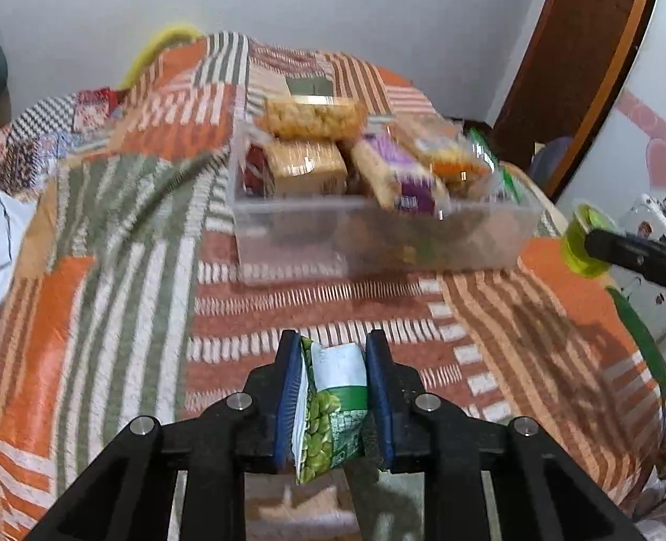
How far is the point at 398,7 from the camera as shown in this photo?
4.137 ft

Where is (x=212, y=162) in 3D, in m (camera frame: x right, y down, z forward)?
(-0.128, -0.114, 0.314)

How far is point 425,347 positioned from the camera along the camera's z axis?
0.713ft

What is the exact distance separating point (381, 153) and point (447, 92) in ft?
6.866

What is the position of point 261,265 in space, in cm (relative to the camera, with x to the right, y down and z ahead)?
(-5.0, -0.3, 22.6)

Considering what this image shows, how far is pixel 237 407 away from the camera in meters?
0.076

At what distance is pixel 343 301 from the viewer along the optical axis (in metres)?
0.233

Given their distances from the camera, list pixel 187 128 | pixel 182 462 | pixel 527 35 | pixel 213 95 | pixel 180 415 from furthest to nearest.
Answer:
1. pixel 527 35
2. pixel 213 95
3. pixel 187 128
4. pixel 180 415
5. pixel 182 462

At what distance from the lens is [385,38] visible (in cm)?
140.3

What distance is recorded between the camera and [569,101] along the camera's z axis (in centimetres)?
141.8

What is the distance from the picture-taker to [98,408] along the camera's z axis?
0.150m

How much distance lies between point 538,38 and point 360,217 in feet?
7.720

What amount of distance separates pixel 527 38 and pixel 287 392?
2.526 metres

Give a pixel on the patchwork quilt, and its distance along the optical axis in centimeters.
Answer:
[112,254], 22.3 centimeters

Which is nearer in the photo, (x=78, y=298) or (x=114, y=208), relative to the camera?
(x=78, y=298)

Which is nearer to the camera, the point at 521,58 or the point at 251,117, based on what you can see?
the point at 251,117

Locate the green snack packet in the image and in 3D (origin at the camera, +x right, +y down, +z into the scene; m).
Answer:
(333,403), at (0.000, 0.044, 0.101)

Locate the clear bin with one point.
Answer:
[378,238]

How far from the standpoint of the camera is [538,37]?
1.426m

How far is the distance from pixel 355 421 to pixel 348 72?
29.63 inches
